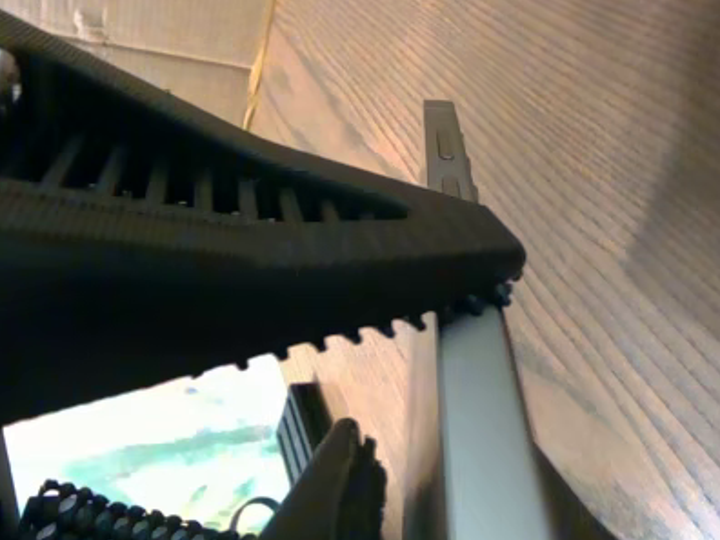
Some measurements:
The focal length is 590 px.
- Who is nearer to the camera, the surface at (x=662, y=213) or the surface at (x=339, y=346)?
- The surface at (x=662, y=213) is the nearer one.
- Is the surface at (x=499, y=350) set back farther from the camera than the surface at (x=144, y=59)? (yes/no)
- No.
- Is distance camera to the surface at (x=650, y=430) smaller than 400 mm? (yes/no)
- Yes.
- How far does the surface at (x=208, y=471) lie from the point of view of this shot? I need it in mm. A rough figure will do.
- Somewhere near 1092 mm.
- Distance from the surface at (x=650, y=430) to the surface at (x=208, y=471)? I need it in mm. A rough figure will do.
- About 1023 mm.
- What's the as-the-crow-flies distance from the surface at (x=144, y=59) to the surface at (x=339, y=346)? I need it in mm. A rough figure will do.
- Roughly 403 mm in a straight line.
